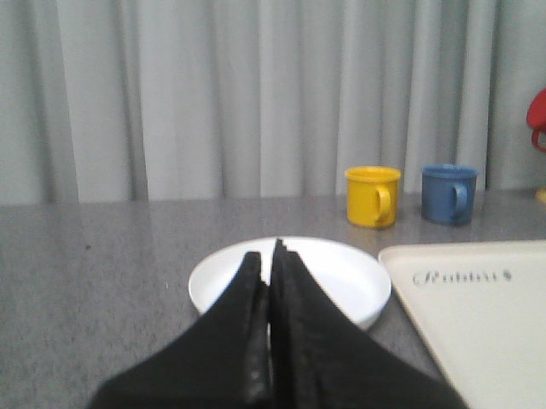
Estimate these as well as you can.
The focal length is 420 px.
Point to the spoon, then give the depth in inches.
Spoon not found
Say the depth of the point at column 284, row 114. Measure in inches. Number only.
27.8
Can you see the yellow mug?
Yep
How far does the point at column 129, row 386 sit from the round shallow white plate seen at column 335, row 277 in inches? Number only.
15.1
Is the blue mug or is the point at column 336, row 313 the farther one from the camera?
blue mug
